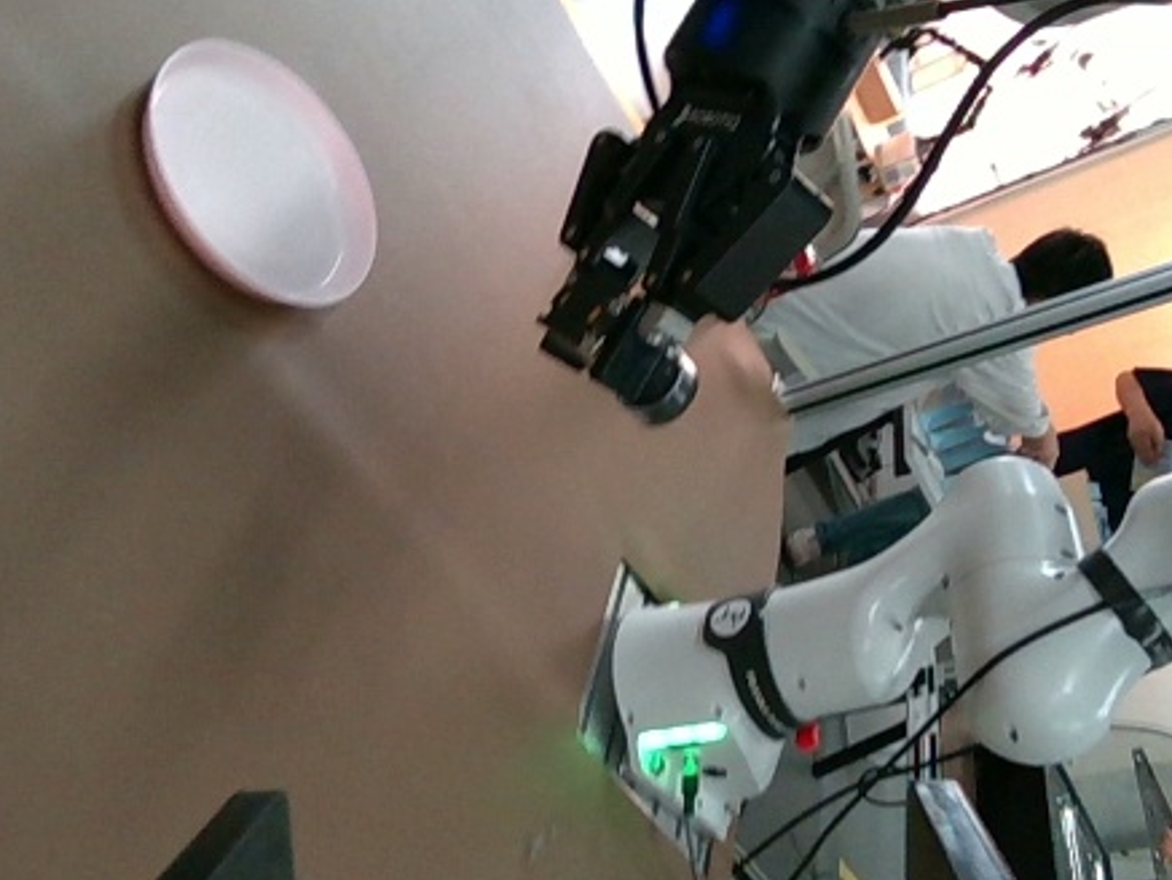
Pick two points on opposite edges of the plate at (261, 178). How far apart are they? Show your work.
Physical size ≈ 18.5 cm
Opposite edges: (159, 76), (364, 281)
Size in pixels = √((364 − 159)² + (281 − 76)²) = 290 px
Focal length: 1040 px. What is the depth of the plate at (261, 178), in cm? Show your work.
Depth = focal length × physical size / size in pixels = 1040 × 18.5 / 290 = 66.3 cm
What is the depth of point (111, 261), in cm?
59.1
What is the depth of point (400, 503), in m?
0.745
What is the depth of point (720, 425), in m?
1.322
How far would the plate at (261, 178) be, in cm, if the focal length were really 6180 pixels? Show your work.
Depth = focal length × physical size / size in pixels = 6180 × 18.5 / 290 = 394.2 cm
